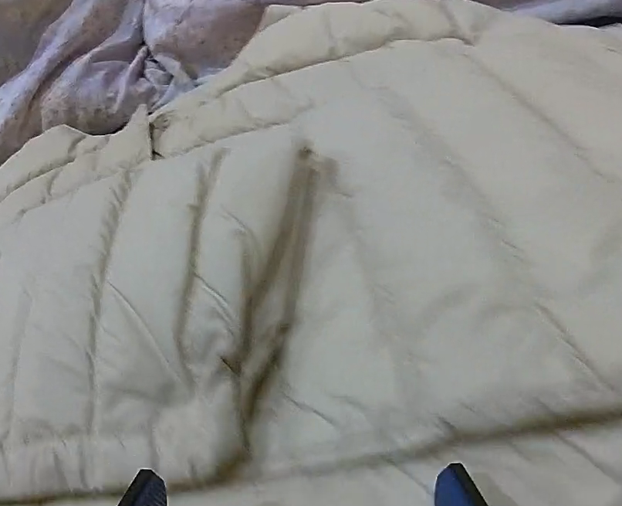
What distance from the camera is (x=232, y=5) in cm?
29.9

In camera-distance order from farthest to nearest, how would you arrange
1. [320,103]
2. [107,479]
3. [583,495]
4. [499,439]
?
[320,103], [107,479], [499,439], [583,495]

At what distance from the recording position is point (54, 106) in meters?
0.331

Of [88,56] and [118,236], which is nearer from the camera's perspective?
[118,236]

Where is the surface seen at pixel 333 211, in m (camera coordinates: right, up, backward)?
(0.009, 0.017, -0.187)

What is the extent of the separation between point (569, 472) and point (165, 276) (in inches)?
5.80

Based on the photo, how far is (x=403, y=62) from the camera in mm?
253

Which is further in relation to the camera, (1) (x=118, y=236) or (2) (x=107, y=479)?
(1) (x=118, y=236)

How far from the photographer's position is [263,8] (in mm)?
298

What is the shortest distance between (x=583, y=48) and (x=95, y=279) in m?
0.245

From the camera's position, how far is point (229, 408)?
0.478ft

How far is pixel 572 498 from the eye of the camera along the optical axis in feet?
0.338

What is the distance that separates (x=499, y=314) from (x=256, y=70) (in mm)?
215

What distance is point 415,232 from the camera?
0.543 feet

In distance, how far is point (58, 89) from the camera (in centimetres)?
32.7

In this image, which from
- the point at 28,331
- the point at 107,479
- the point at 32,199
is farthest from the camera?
the point at 32,199

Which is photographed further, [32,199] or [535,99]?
[32,199]

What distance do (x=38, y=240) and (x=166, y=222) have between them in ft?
0.278

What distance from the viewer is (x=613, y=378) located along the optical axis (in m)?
0.113

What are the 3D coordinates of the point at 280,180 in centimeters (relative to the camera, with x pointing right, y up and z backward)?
(-1.1, 2.8, -18.0)

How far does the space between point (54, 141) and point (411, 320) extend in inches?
11.90

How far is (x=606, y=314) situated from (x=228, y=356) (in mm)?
121

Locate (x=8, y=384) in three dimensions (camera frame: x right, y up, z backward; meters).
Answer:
(-0.132, -0.051, -0.171)
